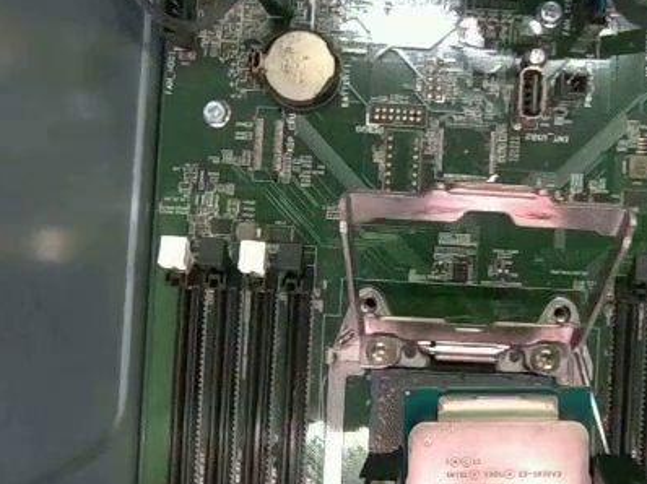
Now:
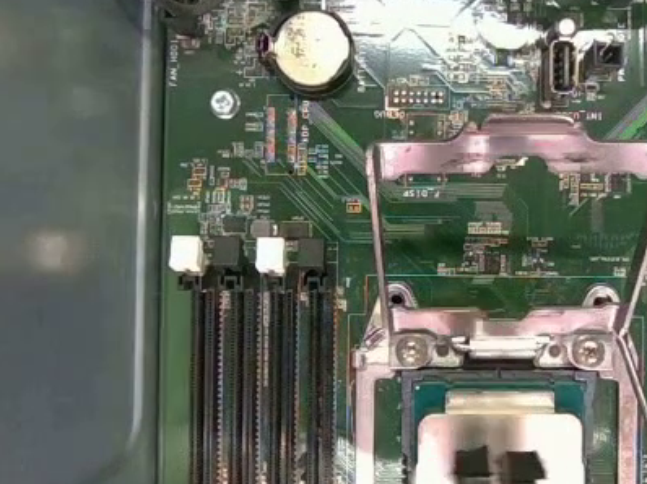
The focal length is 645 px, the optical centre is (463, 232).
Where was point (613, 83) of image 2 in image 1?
[580, 109]
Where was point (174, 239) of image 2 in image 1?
[163, 239]
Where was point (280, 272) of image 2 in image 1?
[260, 273]
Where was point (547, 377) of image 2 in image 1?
[507, 381]
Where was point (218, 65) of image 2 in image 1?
[212, 77]
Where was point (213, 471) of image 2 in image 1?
[191, 456]
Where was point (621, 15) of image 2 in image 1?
[590, 46]
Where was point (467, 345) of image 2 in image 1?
[433, 348]
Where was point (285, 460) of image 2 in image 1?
[259, 448]
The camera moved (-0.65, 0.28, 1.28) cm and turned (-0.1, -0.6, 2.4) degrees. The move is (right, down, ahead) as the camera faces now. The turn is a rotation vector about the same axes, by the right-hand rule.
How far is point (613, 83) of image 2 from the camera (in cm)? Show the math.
Match in image 1: (580, 109)
Lens distortion: small
Without the rotation = (580, 109) rotated by (0.1, 0.6, -2.4) degrees = (582, 103)
Parallax in x = 582 - 613 = -31 px
Pixels from centre = 582 - 463 = 119 px
Depth = (focal length · move right - pixels from centre · move ahead) / parallax = (645 · (-0.65) - 119 · 1.28) / (-31) = (-419.25 - 152.32) / (-31) = -571.57 / (-31) = 18.4 cm
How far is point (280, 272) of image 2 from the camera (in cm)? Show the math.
Match in image 1: (260, 273)
Lens distortion: small
Without the rotation = (260, 273) rotated by (0.1, 0.6, -2.4) degrees = (269, 280)
Parallax in x = 269 - 280 = -11 px
Pixels from centre = 269 - 463 = -194 px
Depth = (focal length · move right - pixels from centre · move ahead) / parallax = (645 · (-0.65) - (-194) · 1.28) / (-11) = (-419.25 - (-248.32)) / (-11) = -170.93 / (-11) = 15.5 cm
